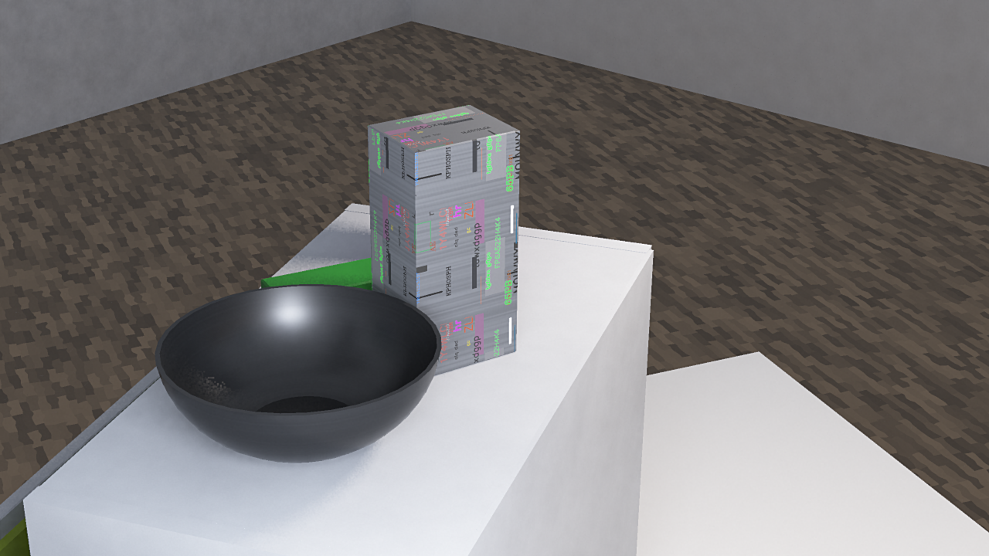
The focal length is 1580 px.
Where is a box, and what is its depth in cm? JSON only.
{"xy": [449, 226], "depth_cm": 103.7}
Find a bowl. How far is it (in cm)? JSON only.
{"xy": [299, 369], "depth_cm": 105.8}
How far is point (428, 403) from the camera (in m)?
1.043
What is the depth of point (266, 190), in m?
4.300
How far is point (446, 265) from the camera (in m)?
1.048
